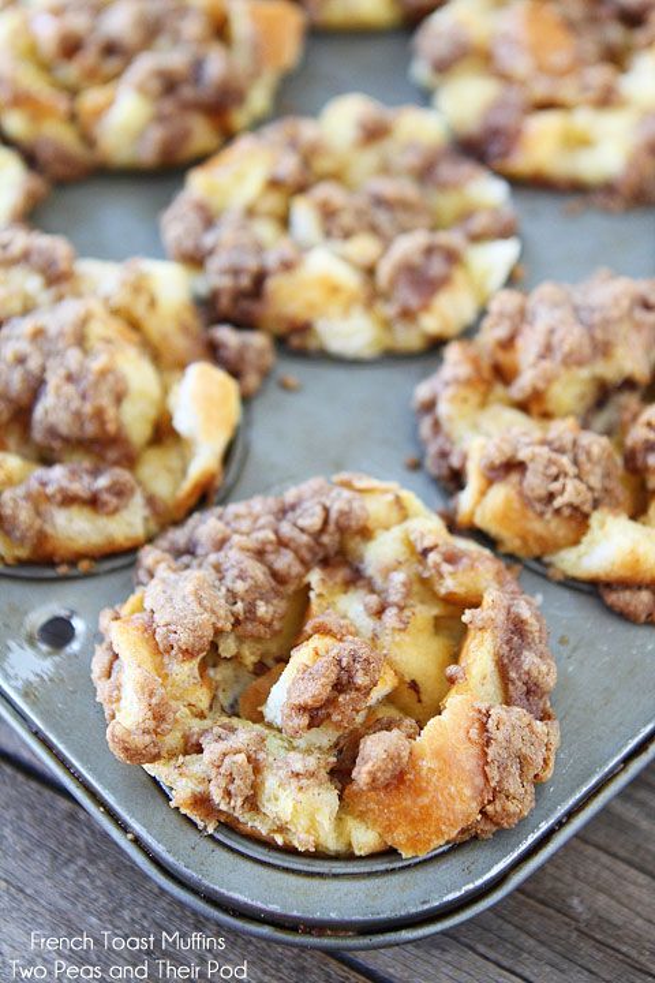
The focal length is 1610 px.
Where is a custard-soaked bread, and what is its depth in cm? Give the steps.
Position in the image: (330, 672)
Edges: (101, 627), (556, 725)
Apparent size = √((556 - 101)² + (725 - 627)²) = 465 px
Real size ≈ 7.8 cm
Distance = focal length × real size / apparent size = 1610 × 7.8 / 465 = 27.0 cm
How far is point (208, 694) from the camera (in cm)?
27.3
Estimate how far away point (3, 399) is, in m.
0.303
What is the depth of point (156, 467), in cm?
31.3
